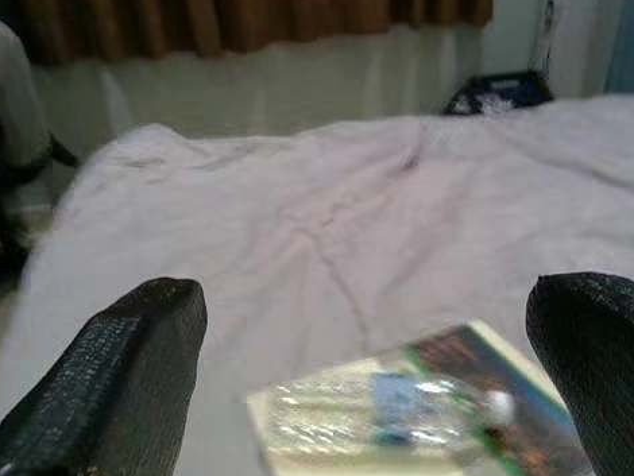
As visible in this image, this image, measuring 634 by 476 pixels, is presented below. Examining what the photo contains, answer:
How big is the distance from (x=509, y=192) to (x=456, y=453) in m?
0.553

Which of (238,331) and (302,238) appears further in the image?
(302,238)

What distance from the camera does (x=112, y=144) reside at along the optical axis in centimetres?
108.3

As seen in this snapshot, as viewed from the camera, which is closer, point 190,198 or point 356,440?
point 356,440

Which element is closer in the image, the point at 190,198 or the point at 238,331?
the point at 238,331

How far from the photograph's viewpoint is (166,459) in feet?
0.269

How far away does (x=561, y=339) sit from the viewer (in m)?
0.088

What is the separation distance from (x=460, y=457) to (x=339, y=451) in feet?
0.340

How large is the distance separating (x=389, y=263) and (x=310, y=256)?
10.7 centimetres

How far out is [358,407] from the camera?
50.7cm

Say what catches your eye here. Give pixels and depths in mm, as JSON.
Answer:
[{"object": "bottle", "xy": [375, 411], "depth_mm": 481}, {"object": "book", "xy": [422, 468], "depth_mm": 447}]

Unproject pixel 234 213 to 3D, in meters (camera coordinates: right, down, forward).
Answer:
(-0.131, -0.037, 0.872)

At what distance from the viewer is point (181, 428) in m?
0.090

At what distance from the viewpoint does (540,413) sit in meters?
0.489

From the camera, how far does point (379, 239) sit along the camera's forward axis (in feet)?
2.572

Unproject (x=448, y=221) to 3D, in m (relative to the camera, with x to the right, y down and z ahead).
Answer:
(0.200, -0.023, 0.827)

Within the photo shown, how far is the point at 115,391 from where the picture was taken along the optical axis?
6.5 centimetres

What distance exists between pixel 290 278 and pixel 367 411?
0.246 m
